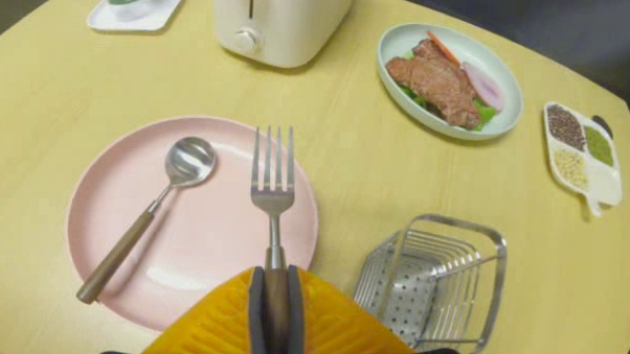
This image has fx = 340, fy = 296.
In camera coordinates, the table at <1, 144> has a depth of 276 mm.
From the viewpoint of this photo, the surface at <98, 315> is 224 mm away.
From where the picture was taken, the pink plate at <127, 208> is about 267 mm away.
